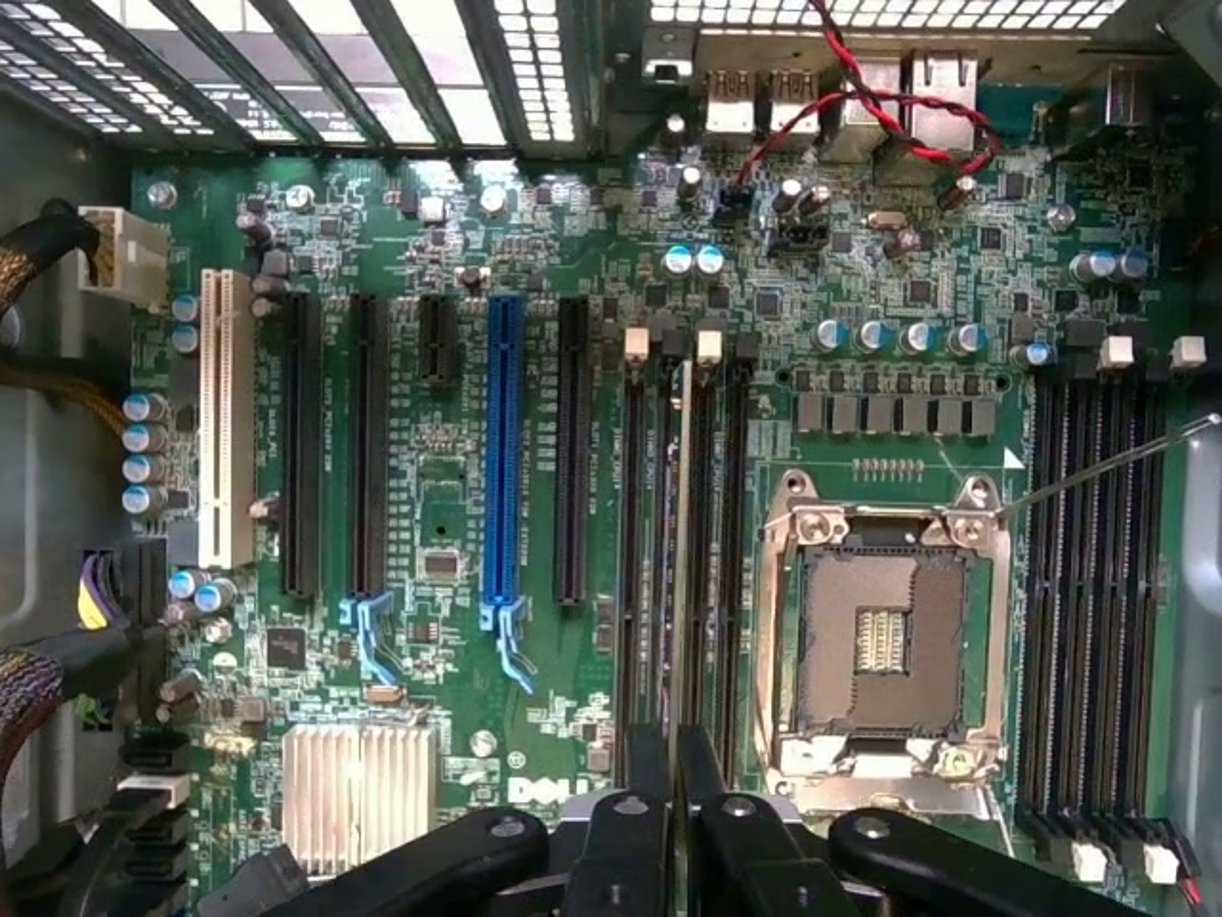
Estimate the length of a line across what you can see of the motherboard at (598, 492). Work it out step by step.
Real size ~ 31.7 cm
Opposite edges: (130, 486), (1178, 500)
Apparent size = sqrt((1178 - 130)**2 + (500 - 486)**2) = 1048 px
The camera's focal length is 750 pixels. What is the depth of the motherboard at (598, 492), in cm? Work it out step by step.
Distance from the camera = focal length * real size / apparent size = 750 * 31.7 / 1048 = 22.7 cm
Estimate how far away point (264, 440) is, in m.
0.228
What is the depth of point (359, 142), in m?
0.218
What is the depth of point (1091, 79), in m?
0.204
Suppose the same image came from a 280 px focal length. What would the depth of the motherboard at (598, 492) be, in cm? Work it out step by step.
Distance from the camera = focal length * real size / apparent size = 280 * 31.7 / 1048 = 8.5 cm
